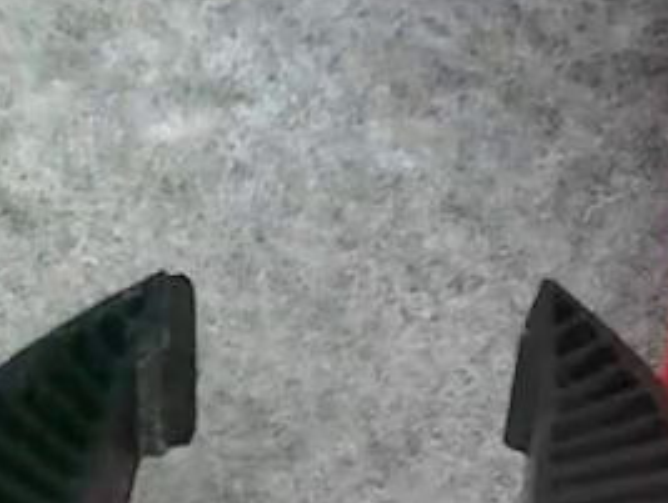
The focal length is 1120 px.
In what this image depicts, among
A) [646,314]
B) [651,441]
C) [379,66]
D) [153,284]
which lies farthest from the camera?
[646,314]

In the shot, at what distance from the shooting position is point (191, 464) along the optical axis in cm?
19.9

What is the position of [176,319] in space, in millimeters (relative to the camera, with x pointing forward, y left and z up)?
(127, 18, -8)

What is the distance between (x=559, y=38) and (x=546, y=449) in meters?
0.081

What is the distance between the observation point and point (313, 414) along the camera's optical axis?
196 mm

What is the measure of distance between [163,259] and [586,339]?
0.078m

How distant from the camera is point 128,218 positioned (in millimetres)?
177

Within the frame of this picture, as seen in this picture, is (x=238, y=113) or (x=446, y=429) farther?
(x=446, y=429)

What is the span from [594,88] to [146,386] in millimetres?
88

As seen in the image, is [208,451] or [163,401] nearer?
[163,401]

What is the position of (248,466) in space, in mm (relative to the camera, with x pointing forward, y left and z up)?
(201, 15, -37)

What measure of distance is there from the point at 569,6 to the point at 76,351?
0.092 m

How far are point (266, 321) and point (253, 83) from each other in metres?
0.041

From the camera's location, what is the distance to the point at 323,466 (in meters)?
0.202

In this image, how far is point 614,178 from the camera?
0.180 metres

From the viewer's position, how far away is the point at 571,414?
11.1cm

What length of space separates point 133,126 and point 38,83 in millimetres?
16

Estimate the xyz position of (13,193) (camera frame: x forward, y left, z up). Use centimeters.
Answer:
(17.3, 5.0, 0.9)

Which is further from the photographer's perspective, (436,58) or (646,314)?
(646,314)

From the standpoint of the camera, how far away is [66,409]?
0.354ft

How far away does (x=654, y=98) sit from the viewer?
0.572 ft

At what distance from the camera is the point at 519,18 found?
167 mm

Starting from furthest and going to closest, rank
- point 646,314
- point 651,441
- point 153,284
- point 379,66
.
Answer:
point 646,314 > point 379,66 > point 153,284 > point 651,441
